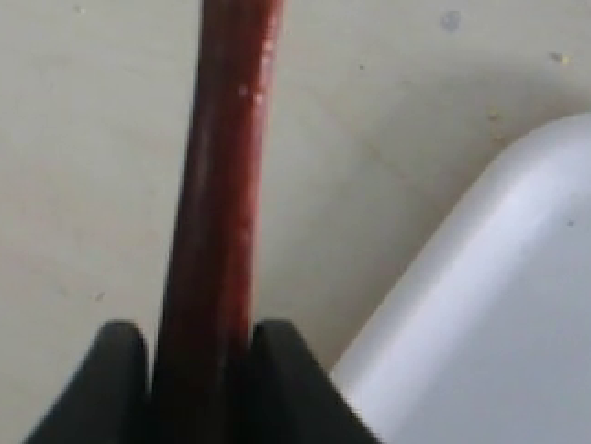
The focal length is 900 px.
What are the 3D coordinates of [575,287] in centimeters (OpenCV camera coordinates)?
(6.1, 1.4, 21.0)

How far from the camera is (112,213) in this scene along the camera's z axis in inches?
8.63

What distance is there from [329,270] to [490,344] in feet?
0.13

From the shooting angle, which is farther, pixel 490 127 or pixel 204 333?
pixel 490 127

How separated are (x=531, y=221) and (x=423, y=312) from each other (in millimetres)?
31

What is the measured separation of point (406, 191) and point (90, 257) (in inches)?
3.07

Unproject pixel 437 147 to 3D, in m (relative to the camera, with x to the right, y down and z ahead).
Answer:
(0.032, -0.017, 0.211)

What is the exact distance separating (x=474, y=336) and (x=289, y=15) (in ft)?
0.28

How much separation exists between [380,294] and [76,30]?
3.82 inches

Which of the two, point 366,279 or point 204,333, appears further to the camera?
point 366,279

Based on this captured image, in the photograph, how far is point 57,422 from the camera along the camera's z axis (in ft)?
0.29

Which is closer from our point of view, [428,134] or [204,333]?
[204,333]

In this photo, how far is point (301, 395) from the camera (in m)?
0.10

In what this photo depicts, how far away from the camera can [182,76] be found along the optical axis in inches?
8.45

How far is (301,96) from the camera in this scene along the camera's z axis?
21.2 centimetres

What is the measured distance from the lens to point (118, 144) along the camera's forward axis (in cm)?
21.7

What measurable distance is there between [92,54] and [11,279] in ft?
0.20

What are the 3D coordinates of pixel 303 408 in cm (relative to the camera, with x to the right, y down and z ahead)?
(0.1, 1.9, 9.5)

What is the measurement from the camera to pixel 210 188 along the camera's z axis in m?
0.10

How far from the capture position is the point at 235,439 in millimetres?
108

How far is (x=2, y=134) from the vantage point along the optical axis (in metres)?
0.22
